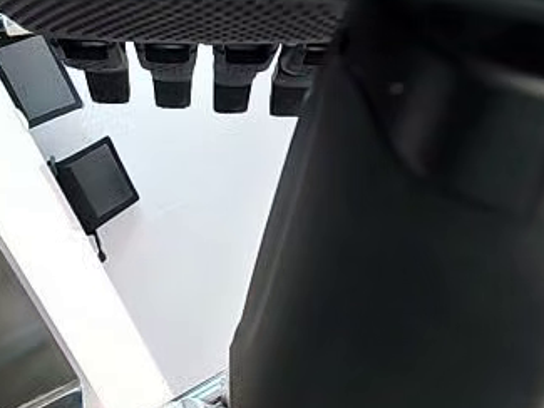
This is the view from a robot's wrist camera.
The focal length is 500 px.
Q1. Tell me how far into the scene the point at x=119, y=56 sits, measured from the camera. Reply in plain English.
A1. The estimated depth of the point at x=119, y=56 from the camera is 11.8 cm.

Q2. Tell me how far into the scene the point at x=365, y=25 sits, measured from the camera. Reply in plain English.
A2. The estimated depth of the point at x=365, y=25 from the camera is 5.4 cm.

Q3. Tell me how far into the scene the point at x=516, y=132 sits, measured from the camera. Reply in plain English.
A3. The estimated depth of the point at x=516, y=132 from the camera is 4.7 cm.

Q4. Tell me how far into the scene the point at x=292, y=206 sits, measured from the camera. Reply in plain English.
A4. The estimated depth of the point at x=292, y=206 from the camera is 6.1 cm.

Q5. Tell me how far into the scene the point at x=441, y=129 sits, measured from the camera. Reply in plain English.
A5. The estimated depth of the point at x=441, y=129 from the camera is 4.9 cm.

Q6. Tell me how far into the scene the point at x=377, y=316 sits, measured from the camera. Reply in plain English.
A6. The estimated depth of the point at x=377, y=316 from the camera is 5.5 cm.

